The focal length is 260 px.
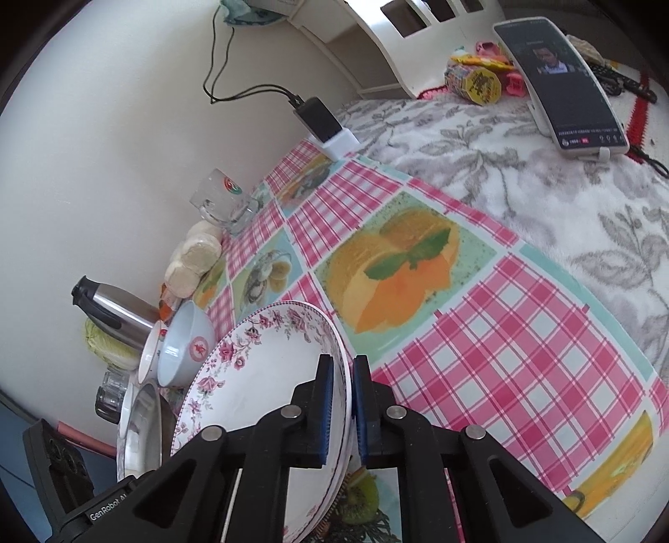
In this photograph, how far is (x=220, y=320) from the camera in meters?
0.323

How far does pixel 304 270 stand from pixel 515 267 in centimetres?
18.6

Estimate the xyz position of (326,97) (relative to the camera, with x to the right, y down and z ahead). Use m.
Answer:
(-0.033, -0.488, 0.496)

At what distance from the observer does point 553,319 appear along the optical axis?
0.319ft

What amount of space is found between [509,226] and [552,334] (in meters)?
0.078

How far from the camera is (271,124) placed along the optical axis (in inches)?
19.88

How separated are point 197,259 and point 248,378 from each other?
333 mm

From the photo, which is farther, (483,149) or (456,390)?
(483,149)

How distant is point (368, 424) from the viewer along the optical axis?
0.240ft

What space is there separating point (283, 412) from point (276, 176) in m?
0.500

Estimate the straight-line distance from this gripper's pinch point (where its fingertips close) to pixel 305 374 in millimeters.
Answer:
39

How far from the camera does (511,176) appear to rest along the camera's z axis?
0.490 ft

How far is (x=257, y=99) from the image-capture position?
45.2cm

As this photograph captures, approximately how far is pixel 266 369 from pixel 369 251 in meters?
0.124

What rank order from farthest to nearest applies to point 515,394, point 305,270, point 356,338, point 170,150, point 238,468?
point 170,150 > point 305,270 > point 356,338 > point 515,394 > point 238,468

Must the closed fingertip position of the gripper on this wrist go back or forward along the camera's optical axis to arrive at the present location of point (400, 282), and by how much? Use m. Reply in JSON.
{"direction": "forward", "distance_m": 0.045}

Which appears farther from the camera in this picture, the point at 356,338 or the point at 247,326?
the point at 247,326

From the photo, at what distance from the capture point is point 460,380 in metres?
0.118

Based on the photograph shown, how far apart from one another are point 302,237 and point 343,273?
9.8 centimetres

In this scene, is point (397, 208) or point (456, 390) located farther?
point (397, 208)

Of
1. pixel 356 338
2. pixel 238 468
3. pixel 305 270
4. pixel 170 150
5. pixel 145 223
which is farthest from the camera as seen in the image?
pixel 145 223

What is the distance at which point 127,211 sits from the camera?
472 mm

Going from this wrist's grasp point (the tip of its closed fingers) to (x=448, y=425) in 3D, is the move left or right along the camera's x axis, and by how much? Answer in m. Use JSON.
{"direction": "right", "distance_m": 0.054}

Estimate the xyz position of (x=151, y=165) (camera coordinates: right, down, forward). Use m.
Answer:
(-0.459, -0.315, 0.442)

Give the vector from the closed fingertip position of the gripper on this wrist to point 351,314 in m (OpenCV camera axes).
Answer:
(0.007, -0.022, 0.059)

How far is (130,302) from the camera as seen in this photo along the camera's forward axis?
0.472m

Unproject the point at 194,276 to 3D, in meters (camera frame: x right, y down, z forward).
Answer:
(-0.284, -0.036, 0.446)
